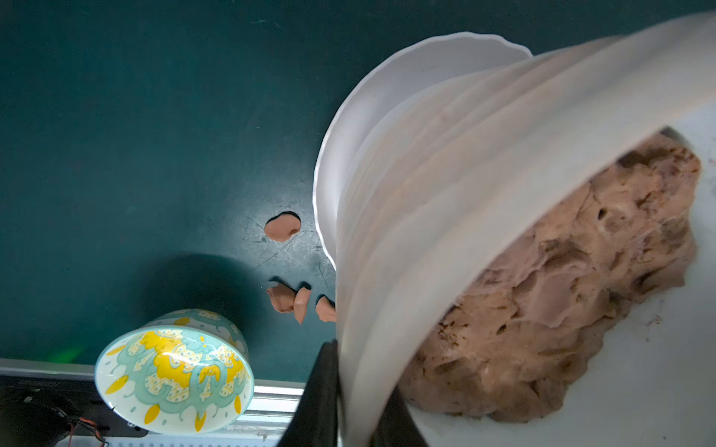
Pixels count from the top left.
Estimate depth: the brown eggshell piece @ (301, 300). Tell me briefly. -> Roughly 25.3 cm.
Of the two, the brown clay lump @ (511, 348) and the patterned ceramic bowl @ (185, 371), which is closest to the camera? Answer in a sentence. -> The brown clay lump sits closer.
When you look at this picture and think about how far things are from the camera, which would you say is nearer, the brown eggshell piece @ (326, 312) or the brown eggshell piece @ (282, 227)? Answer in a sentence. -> The brown eggshell piece @ (282, 227) is nearer.
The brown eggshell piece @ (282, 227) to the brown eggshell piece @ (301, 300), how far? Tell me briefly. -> approx 7.7 cm
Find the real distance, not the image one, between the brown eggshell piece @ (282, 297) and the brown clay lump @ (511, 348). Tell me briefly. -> Looks like 19.5 cm.
